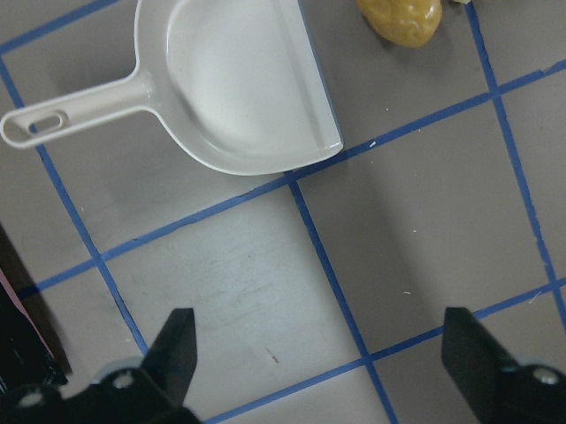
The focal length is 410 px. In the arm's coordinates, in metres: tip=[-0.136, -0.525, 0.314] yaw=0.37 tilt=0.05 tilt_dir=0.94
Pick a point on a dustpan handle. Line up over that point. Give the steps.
Dustpan handle: at (69, 112)
Spot straight below the gripper: (296, 196)
Gap right in the image ≈ -0.202 m
Gap up in the image ≈ 0.090 m
Image right, in the arm's axes = (cos(yaw), sin(yaw)) = (cos(0.37), sin(0.37)) = (0.932, 0.362)
Image up, in the arm's axes = (-sin(yaw), cos(yaw)) = (-0.362, 0.932)
Move = gap right * image right + gap up * image up = -0.202 * (0.932, 0.362) + 0.090 * (-0.362, 0.932) = (-0.221, 0.011) m
Goal = tip + move = (-0.136, -0.525) + (-0.221, 0.011) = (-0.357, -0.514) m
Length of the move = sqrt((-0.221)^2 + 0.011^2) = 0.221 m
Lined up to begin with (within 0.02 m)? 0.221 >= 0.02, so no
